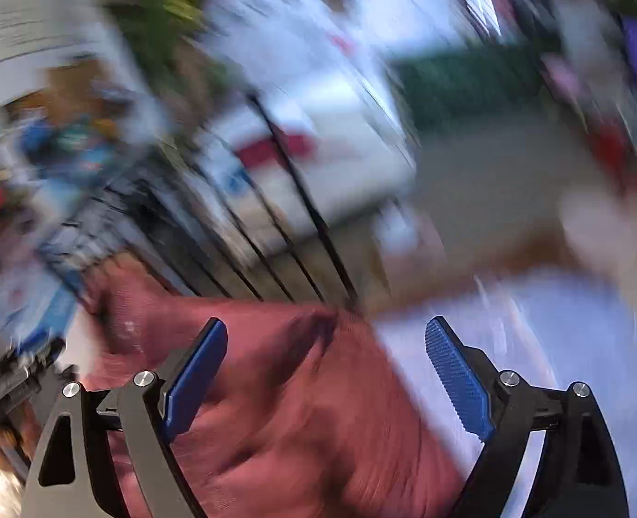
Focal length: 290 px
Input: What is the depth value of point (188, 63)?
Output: Maybe 161.0 cm.
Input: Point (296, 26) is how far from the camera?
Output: 165.1 cm, roughly.
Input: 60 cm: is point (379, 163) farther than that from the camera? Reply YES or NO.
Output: YES.
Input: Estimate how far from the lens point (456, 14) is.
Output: Roughly 147.4 cm.
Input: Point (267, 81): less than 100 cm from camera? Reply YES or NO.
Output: NO.
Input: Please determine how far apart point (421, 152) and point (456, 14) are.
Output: Estimated: 133.2 cm.
